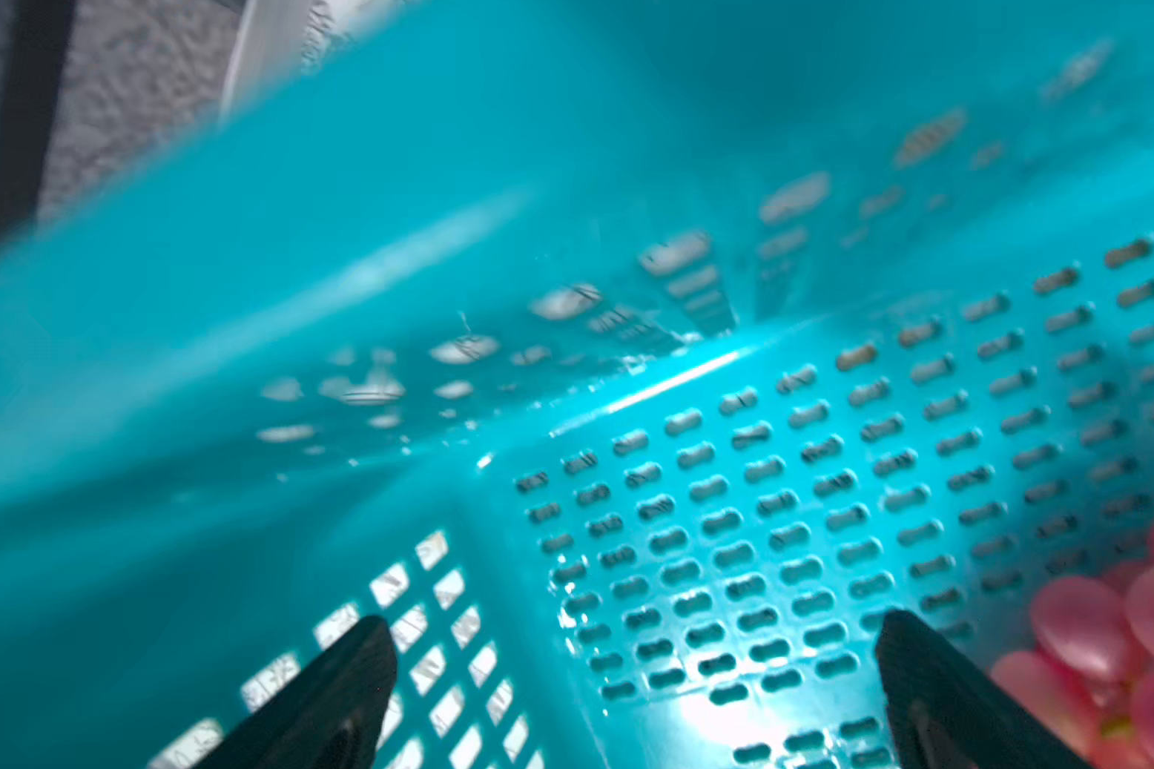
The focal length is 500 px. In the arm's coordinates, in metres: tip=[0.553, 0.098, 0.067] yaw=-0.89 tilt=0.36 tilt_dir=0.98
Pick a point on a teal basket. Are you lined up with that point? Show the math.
Teal basket: pixel (599, 433)
Spot straight below the gripper: (647, 518)
Gap right in the image: about -0.013 m
Gap up in the image: about 0.024 m
Image right, in the arm's axes = (cos(yaw), sin(yaw)) = (cos(-0.89), sin(-0.89)) = (0.629, -0.777)
Image up, in the arm's axes = (-sin(yaw), cos(yaw)) = (0.777, 0.629)
Move = gap right * image right + gap up * image up = -0.013 * (0.629, -0.777) + 0.024 * (0.777, 0.629) = (0.010, 0.025) m
Goal = tip + move = (0.553, 0.098) + (0.010, 0.025) = (0.563, 0.123) m
Length of the move = sqrt(0.010^2 + 0.025^2) = 0.027 m
Lined up (within 0.02 m)? 0.027 >= 0.02, so no
